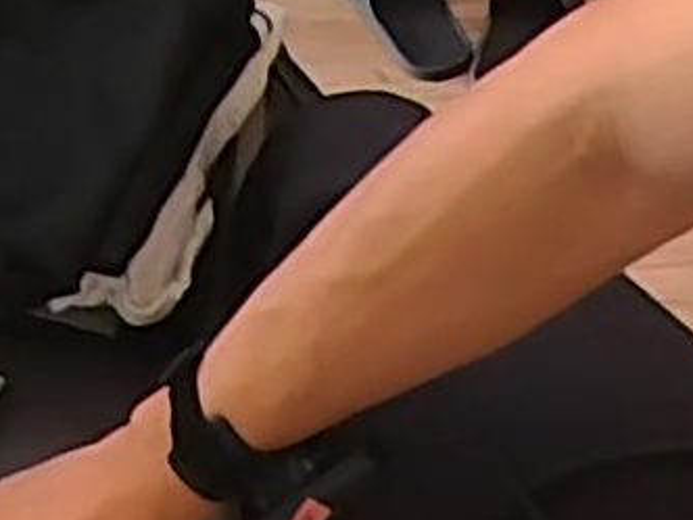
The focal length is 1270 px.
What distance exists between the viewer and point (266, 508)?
54.5cm

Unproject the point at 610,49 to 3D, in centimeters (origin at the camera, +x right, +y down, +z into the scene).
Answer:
(7.7, -6.2, 38.9)

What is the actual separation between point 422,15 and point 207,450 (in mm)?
1086

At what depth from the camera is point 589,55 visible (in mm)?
395

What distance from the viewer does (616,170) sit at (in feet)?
1.342

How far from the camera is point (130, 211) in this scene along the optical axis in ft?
2.057

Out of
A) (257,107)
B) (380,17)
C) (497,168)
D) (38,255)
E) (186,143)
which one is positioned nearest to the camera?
(497,168)

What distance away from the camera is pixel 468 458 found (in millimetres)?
534

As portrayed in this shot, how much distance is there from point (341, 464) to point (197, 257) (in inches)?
7.89

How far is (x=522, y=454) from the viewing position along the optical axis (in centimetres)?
53.3

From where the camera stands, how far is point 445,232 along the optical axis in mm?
433

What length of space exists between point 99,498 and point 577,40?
0.280 meters

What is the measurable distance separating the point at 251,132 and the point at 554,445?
348 millimetres

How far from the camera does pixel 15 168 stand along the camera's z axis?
636mm

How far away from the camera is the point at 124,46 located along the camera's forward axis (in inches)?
27.18

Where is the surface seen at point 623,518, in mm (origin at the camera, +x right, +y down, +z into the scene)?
(112, 105, 521)

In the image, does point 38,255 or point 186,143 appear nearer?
point 38,255

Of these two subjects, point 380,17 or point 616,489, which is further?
point 380,17

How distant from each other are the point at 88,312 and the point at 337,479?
222 millimetres

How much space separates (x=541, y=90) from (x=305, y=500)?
21.9 centimetres

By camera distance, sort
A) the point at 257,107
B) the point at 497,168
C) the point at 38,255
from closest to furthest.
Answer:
the point at 497,168 → the point at 38,255 → the point at 257,107

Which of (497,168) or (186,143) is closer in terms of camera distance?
(497,168)

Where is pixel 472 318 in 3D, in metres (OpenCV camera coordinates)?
(0.044, 0.021, 0.452)
